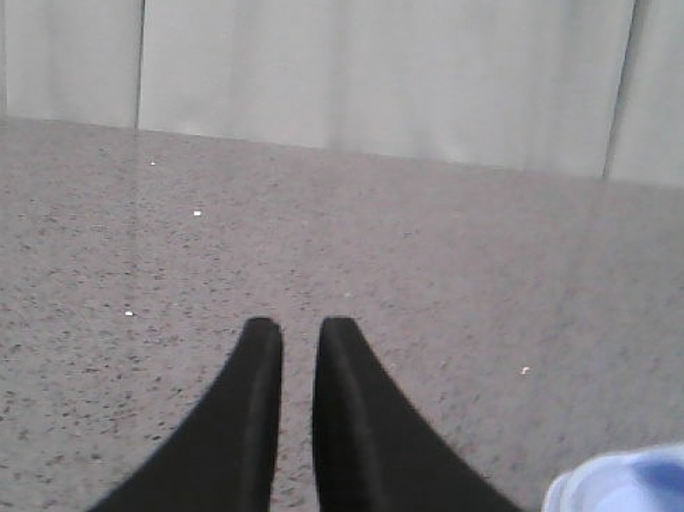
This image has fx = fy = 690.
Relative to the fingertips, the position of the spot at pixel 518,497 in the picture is lower.
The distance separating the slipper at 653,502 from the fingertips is 17.7 cm.
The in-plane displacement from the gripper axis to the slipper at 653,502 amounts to 11.6 cm to the right and 11.0 cm down.
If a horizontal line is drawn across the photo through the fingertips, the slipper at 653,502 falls below it.
